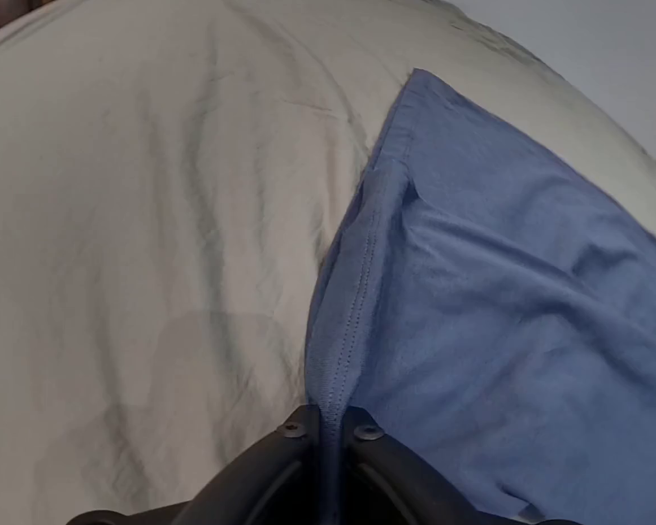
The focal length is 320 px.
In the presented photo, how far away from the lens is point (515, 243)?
0.20 m

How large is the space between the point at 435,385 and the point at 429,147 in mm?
179

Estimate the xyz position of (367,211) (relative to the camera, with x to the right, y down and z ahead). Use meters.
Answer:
(0.021, -0.027, 0.171)

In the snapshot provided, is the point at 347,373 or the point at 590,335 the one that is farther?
the point at 590,335

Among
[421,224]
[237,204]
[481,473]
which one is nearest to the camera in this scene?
[481,473]

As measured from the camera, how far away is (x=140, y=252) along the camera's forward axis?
0.428 feet

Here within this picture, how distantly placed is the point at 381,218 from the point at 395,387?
0.282 ft

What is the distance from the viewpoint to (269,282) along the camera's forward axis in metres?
0.14

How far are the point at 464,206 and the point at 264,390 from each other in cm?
17.1

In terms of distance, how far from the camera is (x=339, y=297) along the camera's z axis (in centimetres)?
13.9

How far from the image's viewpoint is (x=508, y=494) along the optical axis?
0.11 m

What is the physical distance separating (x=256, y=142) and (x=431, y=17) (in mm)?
734

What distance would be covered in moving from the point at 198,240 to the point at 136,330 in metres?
0.05

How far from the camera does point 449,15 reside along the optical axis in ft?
2.34

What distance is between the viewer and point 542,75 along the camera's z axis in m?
0.64

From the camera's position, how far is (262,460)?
6.9cm

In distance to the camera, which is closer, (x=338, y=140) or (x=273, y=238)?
(x=273, y=238)

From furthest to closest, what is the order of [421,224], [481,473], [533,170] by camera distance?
1. [533,170]
2. [421,224]
3. [481,473]

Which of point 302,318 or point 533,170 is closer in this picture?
point 302,318

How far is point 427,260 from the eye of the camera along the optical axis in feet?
0.56

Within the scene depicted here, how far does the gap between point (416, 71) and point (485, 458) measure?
35.5 cm

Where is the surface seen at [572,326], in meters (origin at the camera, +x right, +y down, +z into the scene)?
(0.163, 0.042, 0.171)

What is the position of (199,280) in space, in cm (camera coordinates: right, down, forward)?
(-5.5, 0.7, 13.1)
